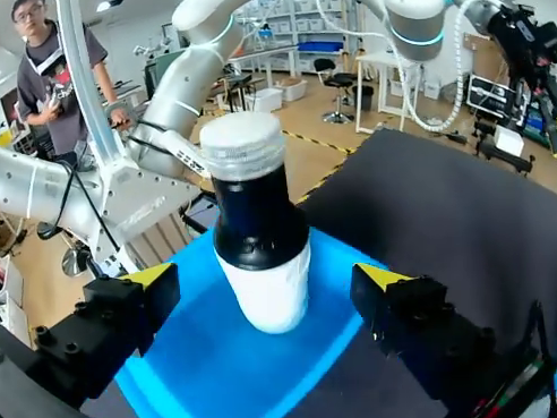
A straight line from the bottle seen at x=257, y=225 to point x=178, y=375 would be 19.1 cm long.
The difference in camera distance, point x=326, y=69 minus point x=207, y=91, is 173.6 cm.
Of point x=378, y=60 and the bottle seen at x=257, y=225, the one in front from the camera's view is the bottle seen at x=257, y=225.
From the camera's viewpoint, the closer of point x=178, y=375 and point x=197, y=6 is point x=178, y=375.
